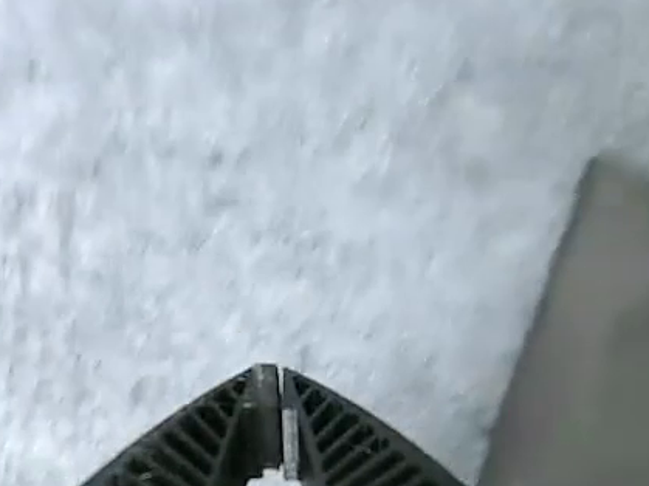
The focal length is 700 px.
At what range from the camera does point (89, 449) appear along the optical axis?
0.23m

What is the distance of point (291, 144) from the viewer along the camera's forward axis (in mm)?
198

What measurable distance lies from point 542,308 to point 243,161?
0.10 metres

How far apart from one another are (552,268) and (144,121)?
0.422 ft

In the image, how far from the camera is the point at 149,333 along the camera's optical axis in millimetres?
213

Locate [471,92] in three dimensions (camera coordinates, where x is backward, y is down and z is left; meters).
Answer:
(-0.197, -0.041, -0.040)

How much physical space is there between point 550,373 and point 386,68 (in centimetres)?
11.1

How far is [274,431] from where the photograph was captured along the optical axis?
0.12 m

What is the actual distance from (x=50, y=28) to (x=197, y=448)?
0.13 m

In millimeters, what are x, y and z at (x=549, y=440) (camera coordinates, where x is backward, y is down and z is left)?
(-232, 65, -74)

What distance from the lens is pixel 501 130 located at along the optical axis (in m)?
0.20

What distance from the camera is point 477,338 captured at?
0.22m

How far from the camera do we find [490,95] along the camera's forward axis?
19.7cm

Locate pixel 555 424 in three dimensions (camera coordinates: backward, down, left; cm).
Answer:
(-23.2, 6.0, -7.6)

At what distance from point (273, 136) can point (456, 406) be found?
0.10 m

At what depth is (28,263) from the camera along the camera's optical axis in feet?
0.67

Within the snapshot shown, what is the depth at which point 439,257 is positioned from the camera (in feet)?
0.69

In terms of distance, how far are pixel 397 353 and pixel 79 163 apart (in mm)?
110
